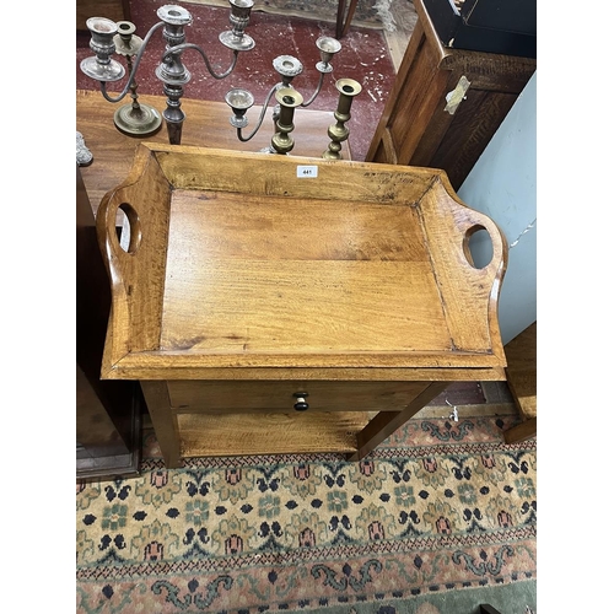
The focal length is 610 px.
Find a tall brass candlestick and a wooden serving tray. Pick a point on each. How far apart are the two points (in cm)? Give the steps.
Tall brass candlestick: at (341, 117), depth ≈ 117.3 cm
Wooden serving tray: at (292, 284), depth ≈ 103.5 cm
Gap across the image ≈ 34.1 cm
Depth gap = 117.3 − 103.5 = 13.8 cm
Straight-line distance = √(gap across the image² + depth gap²) = √(34.1² + 13.8²) = 36.8 cm
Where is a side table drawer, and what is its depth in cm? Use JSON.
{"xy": [290, 396], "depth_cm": 102.1}
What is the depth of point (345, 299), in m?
1.03
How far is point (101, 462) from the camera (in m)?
1.26
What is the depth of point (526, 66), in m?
1.16
